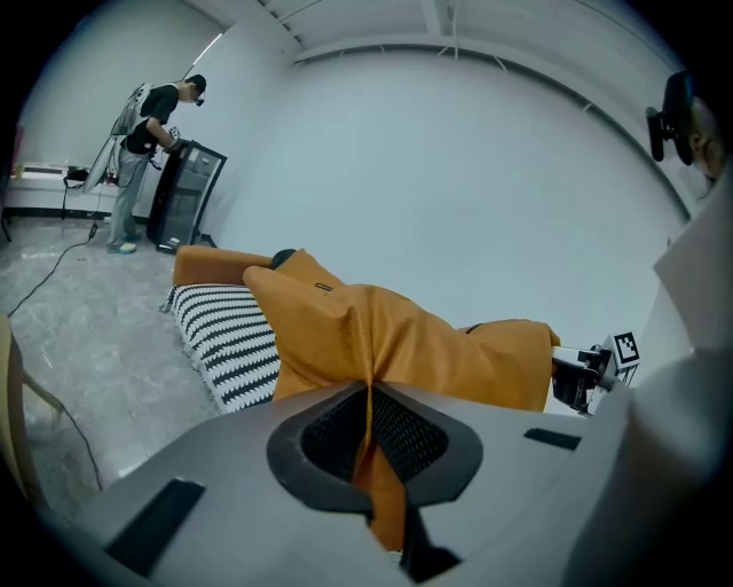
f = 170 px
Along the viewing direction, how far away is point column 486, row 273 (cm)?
71.6
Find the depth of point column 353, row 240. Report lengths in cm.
96.7
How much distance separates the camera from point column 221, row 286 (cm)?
76.4
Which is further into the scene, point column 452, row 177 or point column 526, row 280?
point column 452, row 177
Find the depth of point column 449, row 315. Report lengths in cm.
78.7
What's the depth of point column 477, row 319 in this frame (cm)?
73.8
